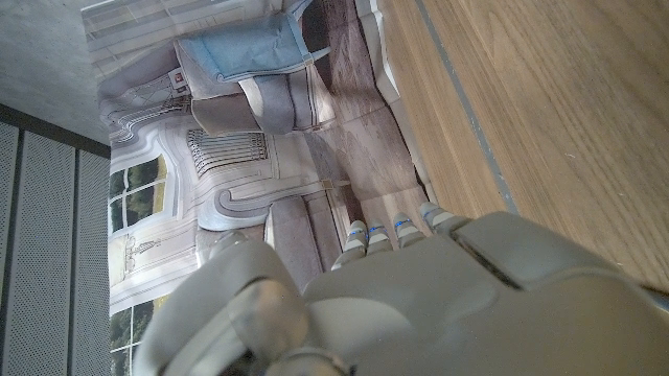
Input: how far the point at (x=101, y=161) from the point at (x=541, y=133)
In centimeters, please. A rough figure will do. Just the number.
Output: 180
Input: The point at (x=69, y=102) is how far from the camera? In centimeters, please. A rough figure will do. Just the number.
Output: 105
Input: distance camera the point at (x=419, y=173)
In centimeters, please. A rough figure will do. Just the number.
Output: 57
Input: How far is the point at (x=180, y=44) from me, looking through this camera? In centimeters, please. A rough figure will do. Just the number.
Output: 68
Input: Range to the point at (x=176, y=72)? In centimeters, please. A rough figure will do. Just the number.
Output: 70
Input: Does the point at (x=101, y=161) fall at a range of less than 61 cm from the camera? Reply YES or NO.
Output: NO
